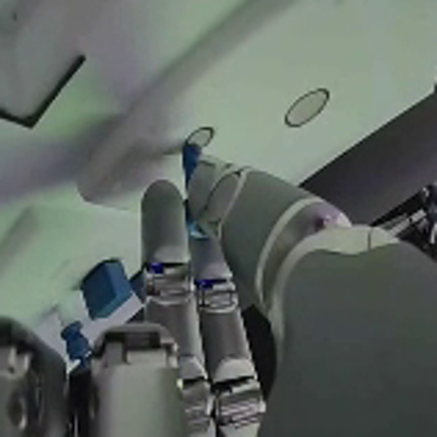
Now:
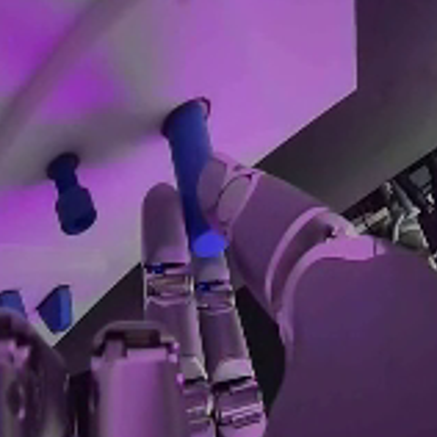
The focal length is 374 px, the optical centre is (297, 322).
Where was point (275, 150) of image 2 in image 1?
[355, 146]
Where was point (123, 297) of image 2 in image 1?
hidden
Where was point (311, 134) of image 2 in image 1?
[387, 131]
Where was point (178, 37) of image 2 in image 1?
[321, 30]
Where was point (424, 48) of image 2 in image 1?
out of view
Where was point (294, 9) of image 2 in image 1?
[407, 17]
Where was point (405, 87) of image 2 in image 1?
out of view
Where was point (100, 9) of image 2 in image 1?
out of view
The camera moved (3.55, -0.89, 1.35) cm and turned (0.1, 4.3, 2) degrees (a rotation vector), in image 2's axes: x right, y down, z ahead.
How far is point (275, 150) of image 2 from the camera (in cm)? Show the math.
Match in image 1: (355, 146)
Lens distortion: too large to triangulate
Depth by eye ≈ 24.9 cm
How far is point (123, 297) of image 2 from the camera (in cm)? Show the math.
Match in image 1: hidden, so can't triangulate
Depth by eye ≈ 29.9 cm
